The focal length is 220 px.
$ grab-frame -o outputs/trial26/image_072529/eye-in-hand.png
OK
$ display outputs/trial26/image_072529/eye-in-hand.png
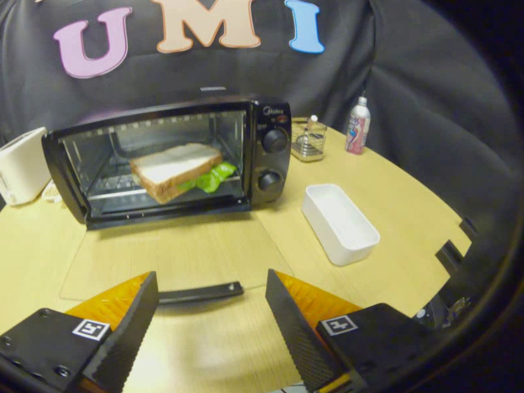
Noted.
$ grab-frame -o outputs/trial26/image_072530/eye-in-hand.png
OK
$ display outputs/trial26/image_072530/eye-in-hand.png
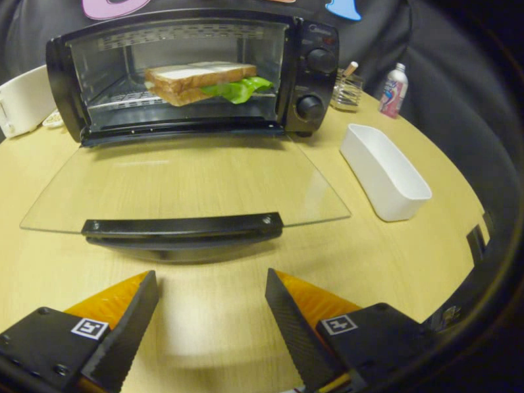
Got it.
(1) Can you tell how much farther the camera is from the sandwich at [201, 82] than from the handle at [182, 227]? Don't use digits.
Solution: four centimetres
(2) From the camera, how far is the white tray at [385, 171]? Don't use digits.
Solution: twenty centimetres
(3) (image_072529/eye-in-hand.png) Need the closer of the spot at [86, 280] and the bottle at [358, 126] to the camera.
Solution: the spot at [86, 280]
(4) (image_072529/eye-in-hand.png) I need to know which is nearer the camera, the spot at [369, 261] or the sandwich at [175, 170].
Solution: the sandwich at [175, 170]
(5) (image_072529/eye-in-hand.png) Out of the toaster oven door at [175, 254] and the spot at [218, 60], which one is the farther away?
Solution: the spot at [218, 60]
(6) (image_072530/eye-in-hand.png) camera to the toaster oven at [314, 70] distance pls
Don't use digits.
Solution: twenty centimetres
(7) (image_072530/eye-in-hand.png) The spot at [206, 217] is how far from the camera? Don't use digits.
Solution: fourteen centimetres
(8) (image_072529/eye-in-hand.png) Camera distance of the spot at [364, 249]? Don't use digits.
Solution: twenty-five centimetres
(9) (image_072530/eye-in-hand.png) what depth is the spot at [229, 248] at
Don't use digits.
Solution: fifteen centimetres
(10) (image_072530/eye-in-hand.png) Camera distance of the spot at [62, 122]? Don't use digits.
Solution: twenty-four centimetres
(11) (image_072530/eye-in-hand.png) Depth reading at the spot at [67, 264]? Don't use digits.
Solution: thirteen centimetres
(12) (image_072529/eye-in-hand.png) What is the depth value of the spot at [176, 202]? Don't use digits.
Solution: thirty centimetres
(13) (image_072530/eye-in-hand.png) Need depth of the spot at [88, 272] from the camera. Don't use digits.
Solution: thirteen centimetres
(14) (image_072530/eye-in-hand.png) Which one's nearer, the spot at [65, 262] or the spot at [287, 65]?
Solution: the spot at [65, 262]
